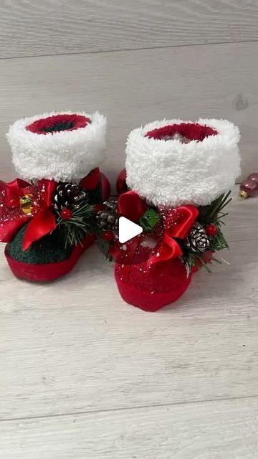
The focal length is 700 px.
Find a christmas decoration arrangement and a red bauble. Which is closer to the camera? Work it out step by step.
Christmas decoration arrangement: pixel (171, 206), depth ≈ 56.0 cm
Red bauble: pixel (105, 187), depth ≈ 71.0 cm
Comparison: 56.0 < 71.0
Closer to the camera: christmas decoration arrangement
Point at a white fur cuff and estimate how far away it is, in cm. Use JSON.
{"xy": [183, 162], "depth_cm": 53.5}
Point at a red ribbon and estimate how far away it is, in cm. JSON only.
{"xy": [171, 224], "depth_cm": 55.9}
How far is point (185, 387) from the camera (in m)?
0.517
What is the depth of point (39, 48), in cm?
67.7
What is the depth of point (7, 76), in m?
0.685
